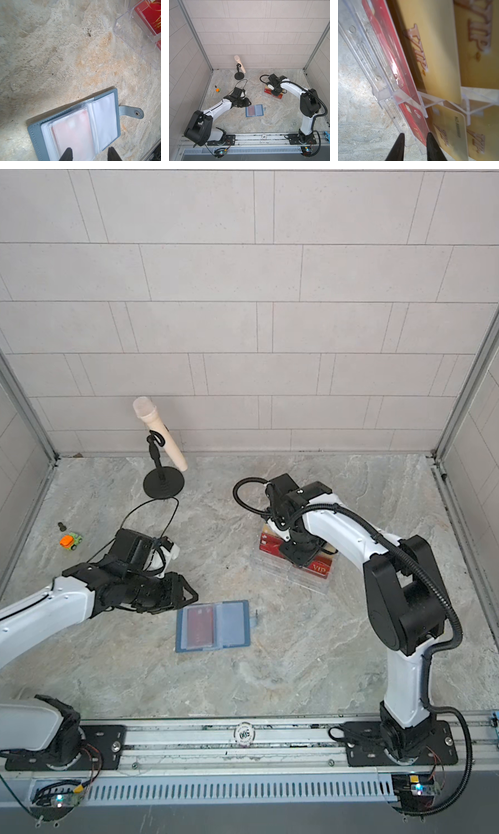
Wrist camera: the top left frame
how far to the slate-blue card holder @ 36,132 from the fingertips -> My estimate: 2.8 inches.
